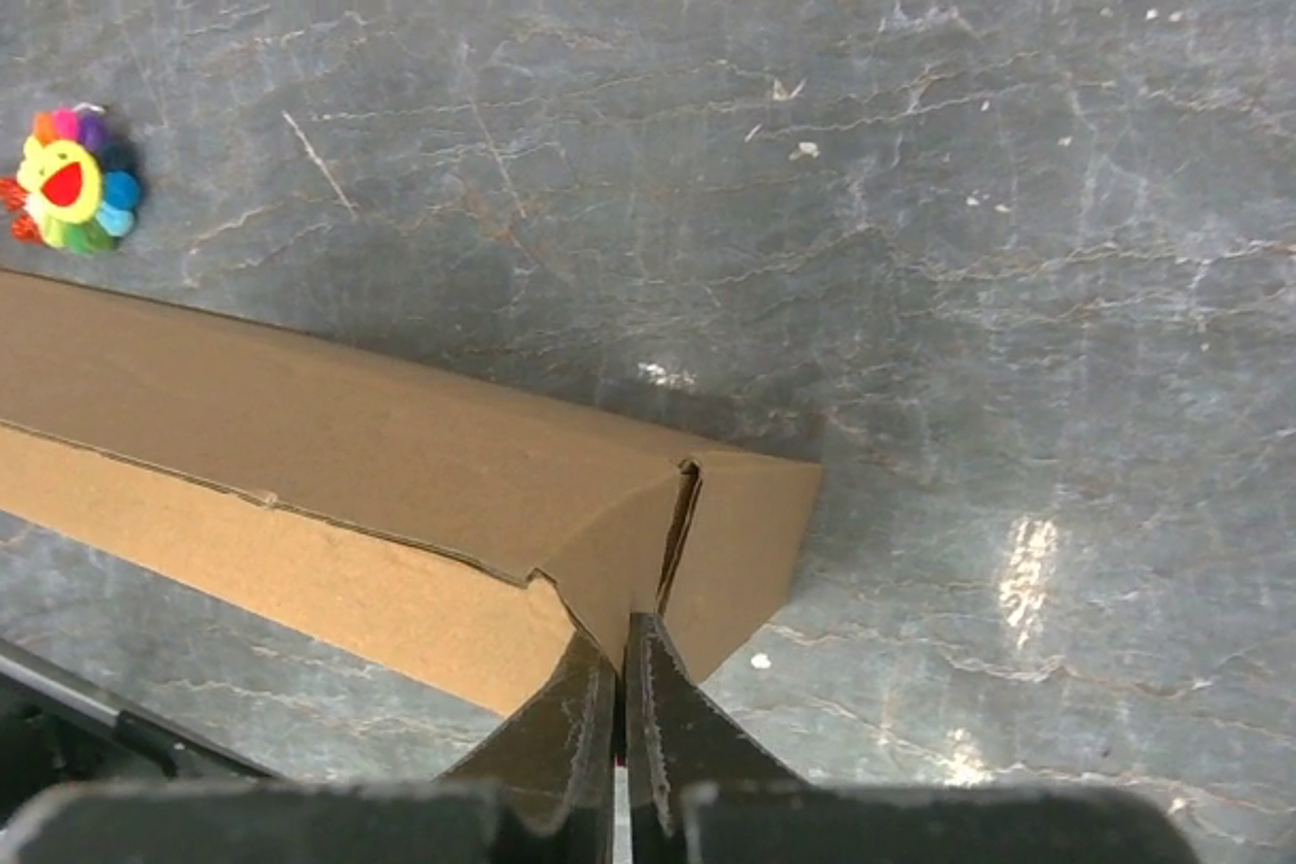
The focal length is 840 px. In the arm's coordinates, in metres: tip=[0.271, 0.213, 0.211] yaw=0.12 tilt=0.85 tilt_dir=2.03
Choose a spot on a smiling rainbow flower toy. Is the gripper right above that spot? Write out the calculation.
Smiling rainbow flower toy: at (73, 192)
Going straight down, the gripper lands at: (743, 563)
Offset right in the image ≈ -0.373 m
Offset up in the image ≈ 0.169 m
Image right, in the arm's axes = (cos(yaw), sin(yaw)) = (cos(0.12), sin(0.12)) = (0.993, 0.120)
Image up, in the arm's axes = (-sin(yaw), cos(yaw)) = (-0.120, 0.993)
Move = offset right × image right + offset up × image up = -0.373 × (0.993, 0.120) + 0.169 × (-0.120, 0.993) = (-0.391, 0.123) m
Target = tip + move = (0.271, 0.213) + (-0.391, 0.123) = (-0.120, 0.336) m
Length of the move = √((-0.391)² + 0.123²) = 0.410 m
Lined up (within 0.02 m)? 0.410 ≥ 0.02, so no
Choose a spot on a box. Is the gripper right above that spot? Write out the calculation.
Box: at (437, 522)
Going straight down, the gripper lands at: (743, 563)
Offset right in the image ≈ -0.030 m
Offset up in the image ≈ 0.020 m
Image right, in the arm's axes = (cos(yaw), sin(yaw)) = (cos(0.12), sin(0.12)) = (0.993, 0.120)
Image up, in the arm's axes = (-sin(yaw), cos(yaw)) = (-0.120, 0.993)
Move = offset right × image right + offset up × image up = -0.030 × (0.993, 0.120) + 0.020 × (-0.120, 0.993) = (-0.032, 0.016) m
Target = tip + move = (0.271, 0.213) + (-0.032, 0.016) = (0.239, 0.229) m
Length of the move = √((-0.032)² + 0.016²) = 0.036 m
Lined up (within 0.02 m)? 0.036 ≥ 0.02, so no
